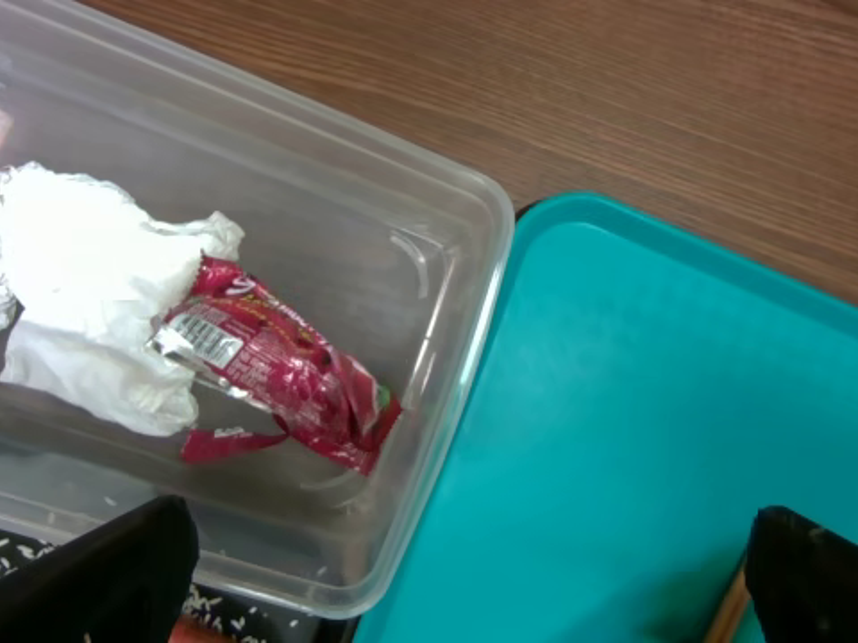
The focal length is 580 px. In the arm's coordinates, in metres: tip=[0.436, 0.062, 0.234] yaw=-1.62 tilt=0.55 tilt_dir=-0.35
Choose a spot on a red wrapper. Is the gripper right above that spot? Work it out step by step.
Red wrapper: pixel (243, 333)
Where the gripper would land: (397, 411)
Gap right in the picture ~ -0.070 m
Gap up in the picture ~ 0.039 m
Picture right, in the arm's axes = (cos(yaw), sin(yaw)) = (cos(-1.62), sin(-1.62)) = (-0.049, -0.999)
Picture up, in the arm's axes = (-sin(yaw), cos(yaw)) = (0.999, -0.049)
Move = gap right * picture right + gap up * picture up = -0.070 * (-0.049, -0.999) + 0.039 * (0.999, -0.049) = (0.042, 0.068) m
Target = tip + move = (0.436, 0.062) + (0.042, 0.068) = (0.478, 0.130) m
Length of the move = sqrt(0.042**2 + 0.068**2) = 0.080 m
Lined up (within 0.02 m)? 0.080 >= 0.02, so no
